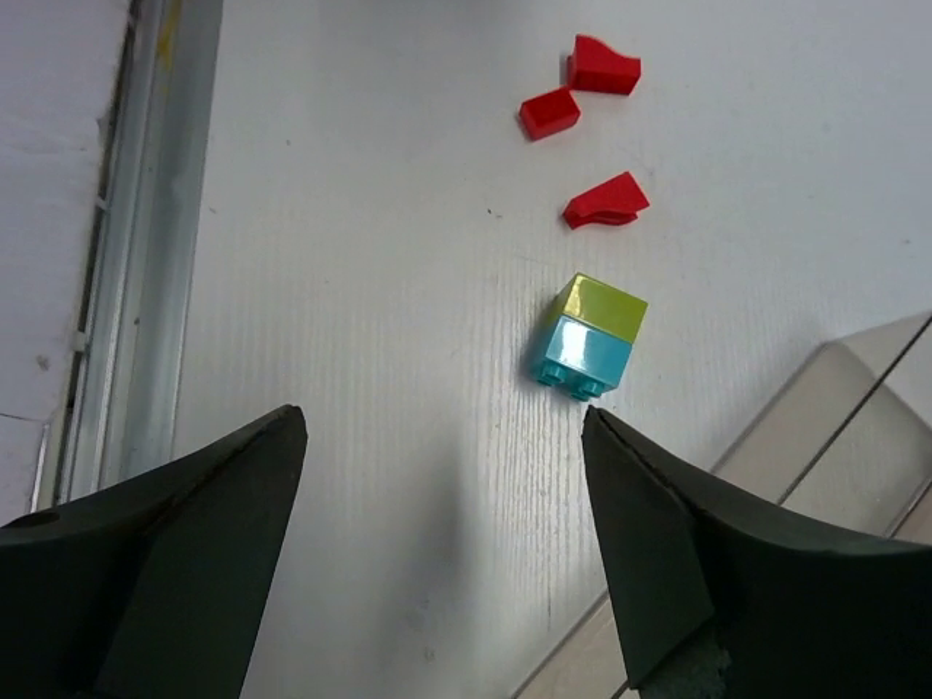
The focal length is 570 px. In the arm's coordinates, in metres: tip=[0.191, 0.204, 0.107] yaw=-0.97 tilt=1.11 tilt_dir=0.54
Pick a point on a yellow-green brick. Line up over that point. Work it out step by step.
Yellow-green brick: at (603, 306)
Spot straight below the gripper: (422, 445)
Gap right in the picture ≈ 0.070 m
Gap up in the picture ≈ 0.054 m
Picture right, in the arm's axes = (cos(yaw), sin(yaw)) = (cos(-0.97), sin(-0.97)) = (0.565, -0.825)
Picture up, in the arm's axes = (-sin(yaw), cos(yaw)) = (0.825, 0.565)
Move = gap right × picture right + gap up × picture up = 0.070 × (0.565, -0.825) + 0.054 × (0.825, 0.565) = (0.084, -0.027) m
Goal = tip + move = (0.191, 0.204) + (0.084, -0.027) = (0.275, 0.177) m
Length of the move = √(0.084² + (-0.027)²) = 0.088 m
Lined up to begin with (within 0.02 m)? 0.088 ≥ 0.02, so no
